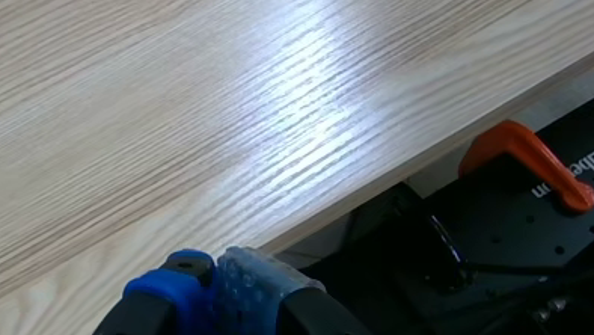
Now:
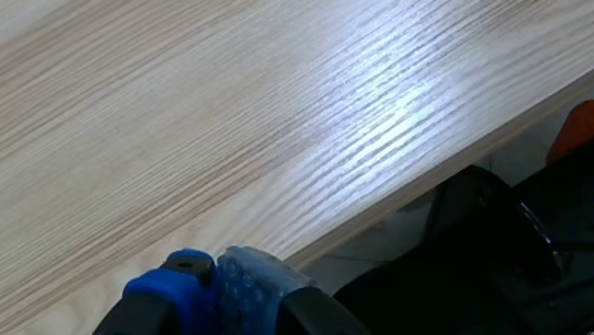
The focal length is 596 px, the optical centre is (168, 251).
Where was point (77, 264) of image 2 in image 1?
out of view
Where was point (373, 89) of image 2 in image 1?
[295, 112]
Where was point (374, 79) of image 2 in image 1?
[297, 101]
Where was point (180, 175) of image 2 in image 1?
[100, 188]
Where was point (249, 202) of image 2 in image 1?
[169, 221]
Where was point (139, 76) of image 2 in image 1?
[63, 79]
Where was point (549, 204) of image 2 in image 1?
[458, 216]
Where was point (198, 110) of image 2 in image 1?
[121, 121]
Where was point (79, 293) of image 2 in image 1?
out of view
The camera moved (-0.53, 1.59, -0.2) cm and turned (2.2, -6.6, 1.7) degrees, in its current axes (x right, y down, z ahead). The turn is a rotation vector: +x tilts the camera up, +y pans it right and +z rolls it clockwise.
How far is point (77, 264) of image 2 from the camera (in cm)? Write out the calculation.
Same point in image 1: out of view, so can't triangulate
Estimated depth ≈ 25.0 cm
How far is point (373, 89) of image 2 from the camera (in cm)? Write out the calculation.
Same point in image 1: (295, 112)
Lens distortion: small
With the camera's turn undone = (295, 112) rotated by (-2.2, 6.6, -1.7) degrees = (363, 127)
Disparity in y = 127 - 89 = 38 px
Pixels from centre = 127 - 251 = -124 px
Depth = (focal length * move down - pixels from centre * move ahead) / disparity = (596 * 1.59 - (-124) * (-0.2)) / 38 = (947.64 - 24.8) / 38 = 922.84 / 38 = 24.3 cm
